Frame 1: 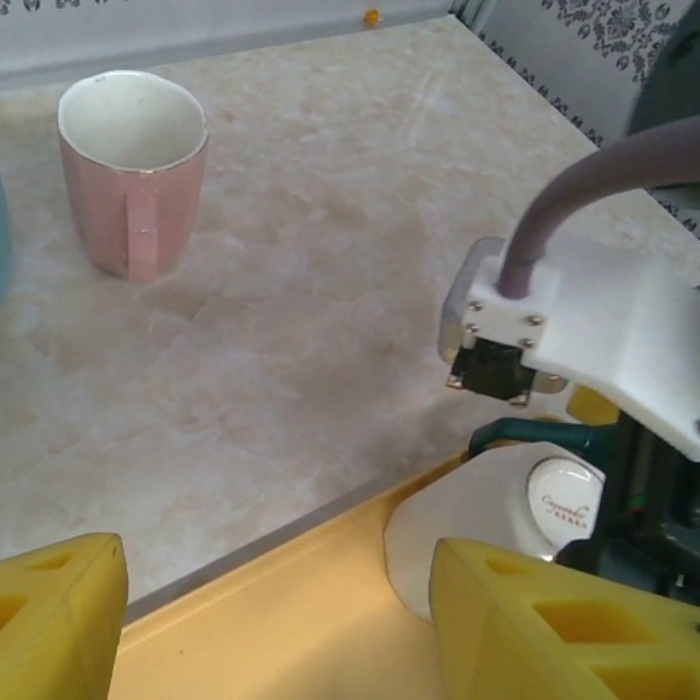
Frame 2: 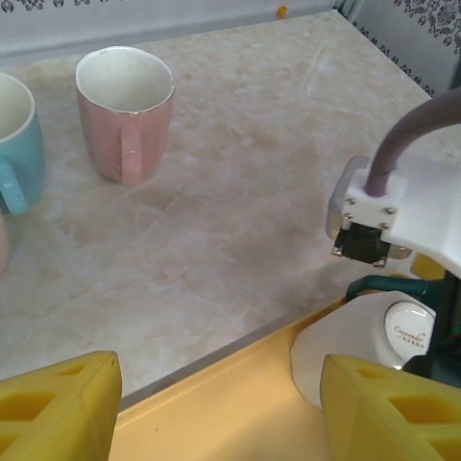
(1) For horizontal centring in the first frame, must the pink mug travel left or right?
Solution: right
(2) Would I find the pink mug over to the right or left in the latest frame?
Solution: left
